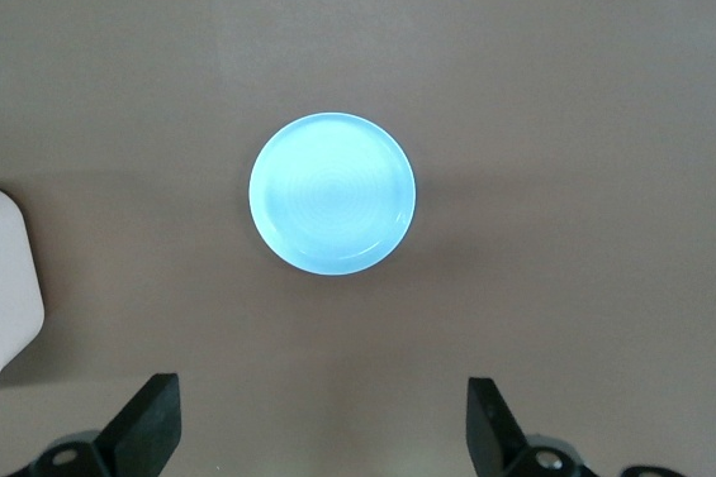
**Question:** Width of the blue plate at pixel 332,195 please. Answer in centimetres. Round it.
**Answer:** Around 19 centimetres

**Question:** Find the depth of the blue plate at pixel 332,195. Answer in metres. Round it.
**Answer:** Around 0.56 metres

